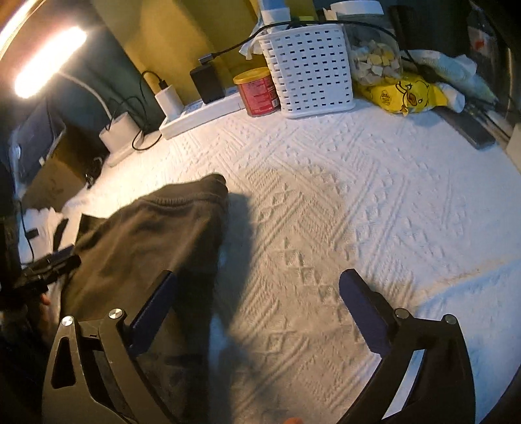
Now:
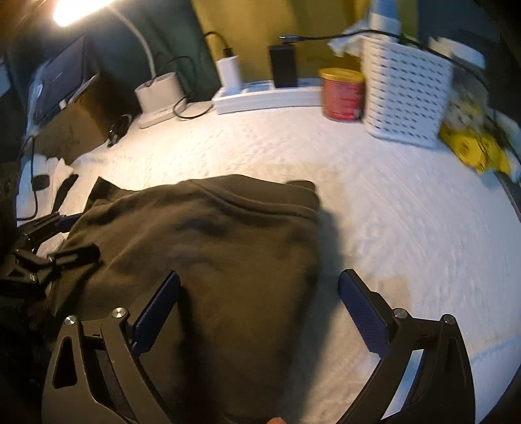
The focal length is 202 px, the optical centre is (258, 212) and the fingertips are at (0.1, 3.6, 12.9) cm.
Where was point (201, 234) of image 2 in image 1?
[148, 232]
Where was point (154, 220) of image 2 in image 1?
[120, 233]
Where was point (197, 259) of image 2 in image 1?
[148, 250]
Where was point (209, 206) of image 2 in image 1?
[150, 211]
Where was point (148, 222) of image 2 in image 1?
[118, 235]
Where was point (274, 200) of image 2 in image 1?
[185, 194]
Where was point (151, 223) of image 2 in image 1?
[119, 235]
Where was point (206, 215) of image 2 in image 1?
[149, 218]
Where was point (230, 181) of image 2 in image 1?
[163, 190]
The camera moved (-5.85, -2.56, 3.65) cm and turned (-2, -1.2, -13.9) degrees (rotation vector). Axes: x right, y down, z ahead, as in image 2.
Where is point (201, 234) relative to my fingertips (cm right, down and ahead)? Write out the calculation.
In image 1: (148, 232)
Lens distortion: too large to triangulate
Estimated depth ≈ 12.6 cm
Right of the camera = (x − centre x) × depth / focal length = (201 − 258) × 12.6 / 202 = -3.6 cm
Down from the camera = (y − centre y) × depth / focal length = (234 − 212) × 12.6 / 202 = 1.4 cm
From the fingertips = (right, down, depth) − fingertips = (-3.6, 1.4, 12.6) − (0.1, 3.6, 12.9) = (-3.7, -2.2, -0.3) cm
Between the fingers? no
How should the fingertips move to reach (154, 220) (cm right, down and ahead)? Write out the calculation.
In image 1: (120, 233)
Lens distortion: too large to triangulate
Estimated depth ≈ 13.7 cm
Right of the camera ≈ -7.7 cm
Down from the camera ≈ 0.6 cm
From the fingertips = (right, down, depth) − fingertips = (-7.7, 0.6, 13.7) − (0.1, 3.6, 12.9) = (-7.8, -3.0, 0.8) cm
Between the fingers? no
